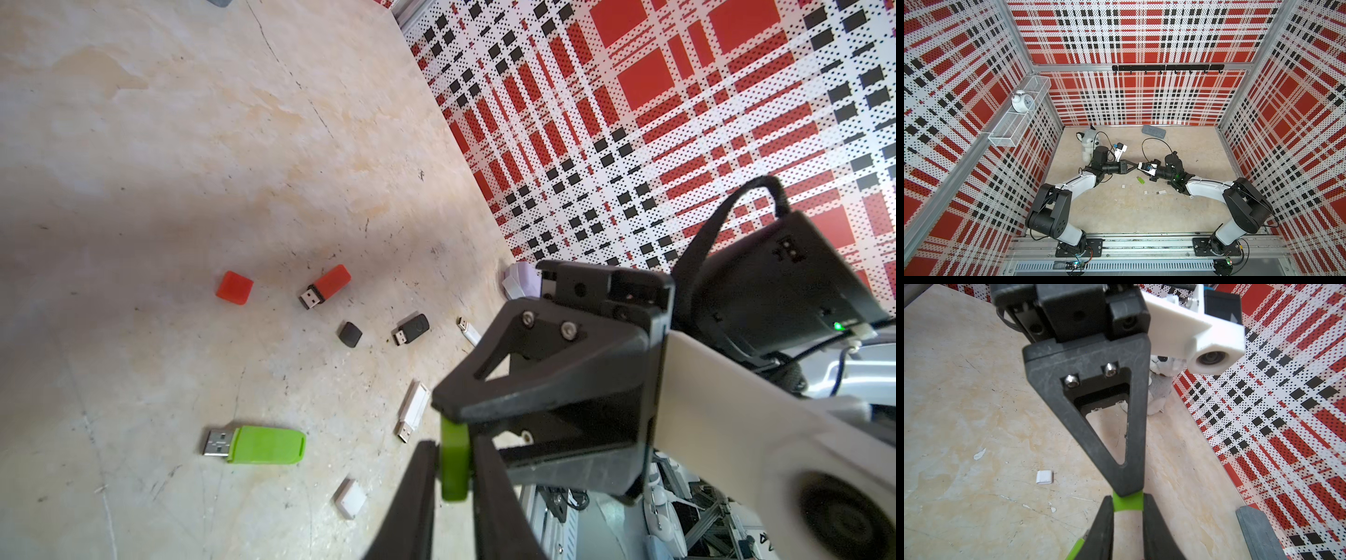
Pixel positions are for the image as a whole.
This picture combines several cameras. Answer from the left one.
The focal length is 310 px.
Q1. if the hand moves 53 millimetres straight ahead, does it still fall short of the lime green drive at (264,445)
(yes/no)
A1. yes

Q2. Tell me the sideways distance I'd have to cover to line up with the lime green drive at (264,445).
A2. left: 11.6 centimetres

